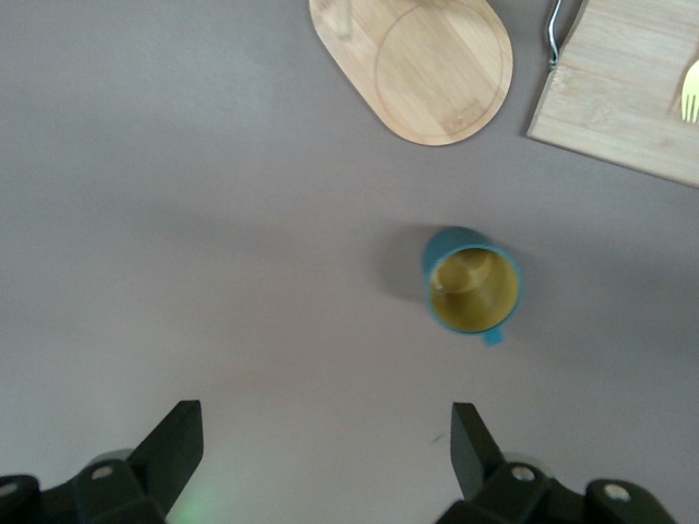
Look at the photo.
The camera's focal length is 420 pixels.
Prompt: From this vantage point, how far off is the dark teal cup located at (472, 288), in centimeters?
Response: That's 45.4 centimeters.

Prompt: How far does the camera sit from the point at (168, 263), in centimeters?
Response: Its depth is about 49.1 centimeters.

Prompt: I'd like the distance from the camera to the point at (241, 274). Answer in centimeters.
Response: Depth: 48.6 centimeters.

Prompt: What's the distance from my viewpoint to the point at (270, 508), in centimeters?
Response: Maybe 57.3 centimeters.

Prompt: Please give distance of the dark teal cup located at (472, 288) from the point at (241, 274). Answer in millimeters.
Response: About 258 millimeters.

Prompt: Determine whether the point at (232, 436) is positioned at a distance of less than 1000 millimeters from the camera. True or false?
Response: true

